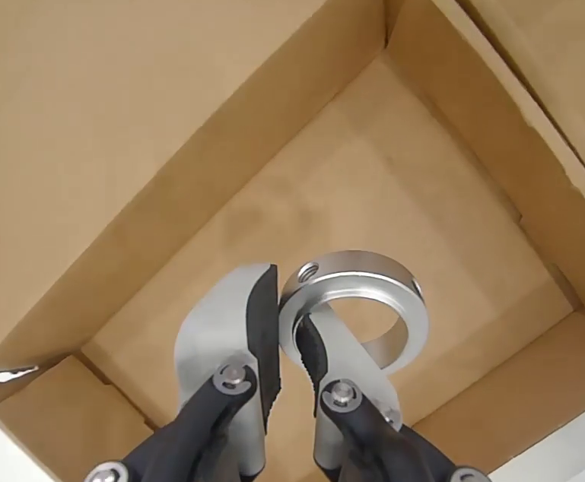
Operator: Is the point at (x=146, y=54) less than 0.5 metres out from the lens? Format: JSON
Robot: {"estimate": true}
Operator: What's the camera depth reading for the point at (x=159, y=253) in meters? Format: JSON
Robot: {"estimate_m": 0.232}
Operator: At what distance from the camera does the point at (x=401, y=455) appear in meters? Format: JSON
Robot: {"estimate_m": 0.067}
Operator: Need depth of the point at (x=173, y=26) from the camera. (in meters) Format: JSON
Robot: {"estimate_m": 0.199}
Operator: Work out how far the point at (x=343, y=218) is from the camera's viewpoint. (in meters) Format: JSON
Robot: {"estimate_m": 0.235}
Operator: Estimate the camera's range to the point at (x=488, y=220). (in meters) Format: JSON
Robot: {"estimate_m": 0.227}
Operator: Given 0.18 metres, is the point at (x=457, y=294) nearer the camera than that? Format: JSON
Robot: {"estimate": false}
